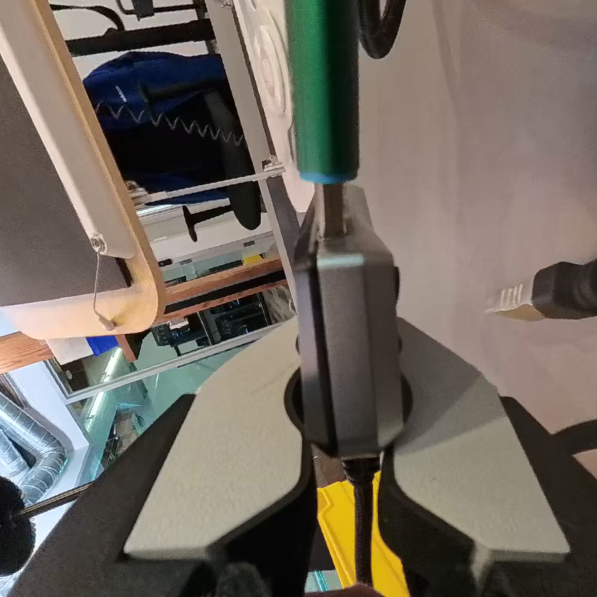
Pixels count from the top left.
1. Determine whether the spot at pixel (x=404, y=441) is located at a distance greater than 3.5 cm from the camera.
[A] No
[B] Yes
B
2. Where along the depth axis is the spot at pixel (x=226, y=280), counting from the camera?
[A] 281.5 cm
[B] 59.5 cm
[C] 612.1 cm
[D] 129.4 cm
A
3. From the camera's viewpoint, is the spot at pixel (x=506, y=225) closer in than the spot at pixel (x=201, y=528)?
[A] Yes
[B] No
B
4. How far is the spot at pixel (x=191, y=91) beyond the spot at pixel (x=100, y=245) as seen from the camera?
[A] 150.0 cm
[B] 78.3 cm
A
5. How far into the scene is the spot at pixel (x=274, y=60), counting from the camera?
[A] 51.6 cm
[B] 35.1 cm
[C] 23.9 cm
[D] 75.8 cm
B
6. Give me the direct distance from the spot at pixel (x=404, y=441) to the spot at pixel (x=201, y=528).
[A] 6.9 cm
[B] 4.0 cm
B
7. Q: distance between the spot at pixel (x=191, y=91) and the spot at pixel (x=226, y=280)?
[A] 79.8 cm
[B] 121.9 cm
B
